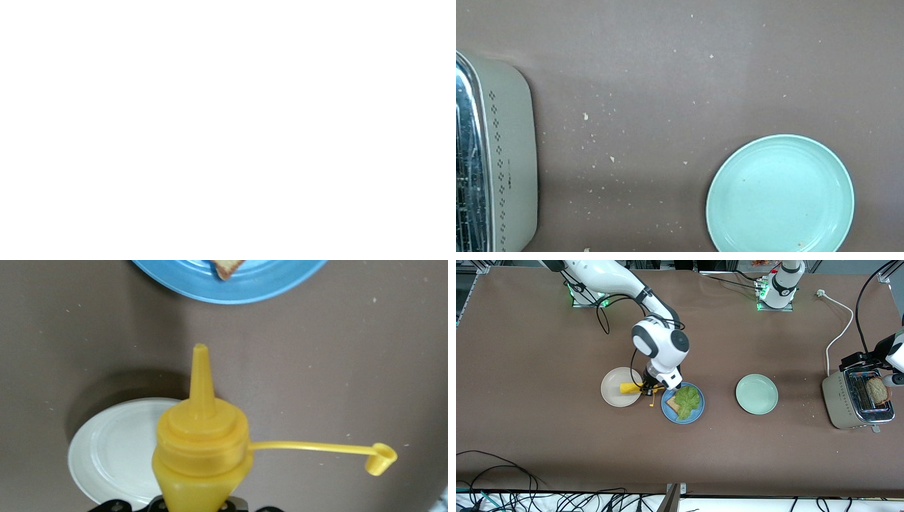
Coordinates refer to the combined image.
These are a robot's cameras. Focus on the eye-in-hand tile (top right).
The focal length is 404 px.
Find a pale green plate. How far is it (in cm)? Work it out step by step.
Pixel: (782, 205)
Endpoints: (706, 207), (854, 207)
Size in pixels = 854 - 706 = 148 px
Real size ≈ 20.0 cm
Depth = focal length × real size / size in pixels = 404 × 20.0 / 148 = 54.6 cm
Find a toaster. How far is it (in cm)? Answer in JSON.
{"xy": [515, 179], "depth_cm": 44.3}
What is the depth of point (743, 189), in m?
0.545
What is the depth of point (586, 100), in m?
0.528
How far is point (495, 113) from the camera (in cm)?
38.6
